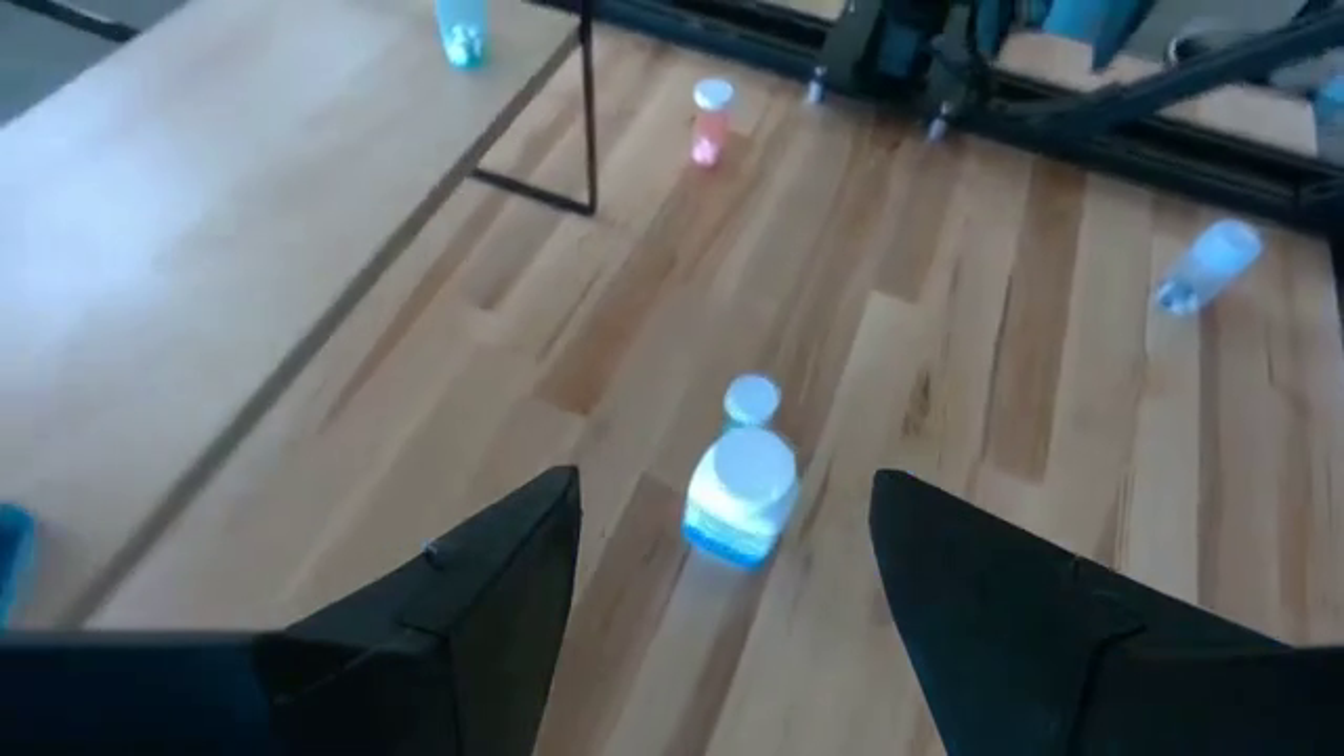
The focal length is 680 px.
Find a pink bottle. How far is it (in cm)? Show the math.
Pixel: (710, 87)
Edges: (704, 164), (715, 79)
Apparent span = √((715 − 704)² + (164 − 79)²) = 86 px
Actual span ≈ 6.4 cm
Distance from the camera = focal length × actual span / apparent span = 680 × 6.4 / 86 = 50.6 cm
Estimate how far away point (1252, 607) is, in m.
0.371
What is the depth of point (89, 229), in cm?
27.6
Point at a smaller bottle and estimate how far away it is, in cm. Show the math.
Pixel: (1225, 250)
Edges: (1189, 250), (1226, 287)
Apparent span = √((1226 − 1189)² + (287 − 250)²) = 52 px
Actual span ≈ 3.5 cm
Distance from the camera = focal length × actual span / apparent span = 680 × 3.5 / 52 = 45.8 cm
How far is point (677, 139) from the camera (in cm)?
54.7
